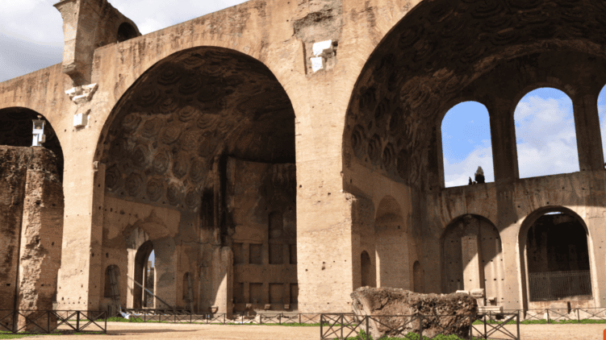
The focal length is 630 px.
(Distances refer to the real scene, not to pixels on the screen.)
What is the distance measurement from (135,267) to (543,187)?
16370 mm

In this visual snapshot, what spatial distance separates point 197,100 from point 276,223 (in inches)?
239

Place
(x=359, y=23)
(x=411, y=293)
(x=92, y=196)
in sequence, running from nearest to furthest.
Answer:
1. (x=411, y=293)
2. (x=359, y=23)
3. (x=92, y=196)

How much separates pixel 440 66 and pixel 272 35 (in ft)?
15.8

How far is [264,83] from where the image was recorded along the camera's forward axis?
19702mm

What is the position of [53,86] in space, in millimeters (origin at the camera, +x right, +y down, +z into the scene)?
(-8075, -2705, 20008)

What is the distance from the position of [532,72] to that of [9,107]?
17201 mm

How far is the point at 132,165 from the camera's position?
64.7 ft

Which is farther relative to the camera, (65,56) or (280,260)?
(280,260)

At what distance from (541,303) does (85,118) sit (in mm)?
14566

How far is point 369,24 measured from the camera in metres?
14.8

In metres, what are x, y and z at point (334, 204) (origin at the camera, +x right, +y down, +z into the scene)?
(0.71, 0.78, 14.36)

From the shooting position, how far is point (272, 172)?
77.7 feet

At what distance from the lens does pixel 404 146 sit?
18.6 metres

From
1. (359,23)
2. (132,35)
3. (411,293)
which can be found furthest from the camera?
(132,35)

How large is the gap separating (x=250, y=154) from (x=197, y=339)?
44.9ft

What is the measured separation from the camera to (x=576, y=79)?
18592 millimetres

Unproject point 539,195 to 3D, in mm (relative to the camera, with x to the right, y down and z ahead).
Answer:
(6702, 719, 18314)

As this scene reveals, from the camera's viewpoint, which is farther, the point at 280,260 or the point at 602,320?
the point at 280,260

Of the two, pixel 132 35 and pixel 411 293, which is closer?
pixel 411 293

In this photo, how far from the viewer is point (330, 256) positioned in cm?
1425

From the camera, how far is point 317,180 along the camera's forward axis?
1473 centimetres

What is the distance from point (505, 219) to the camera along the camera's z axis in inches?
739
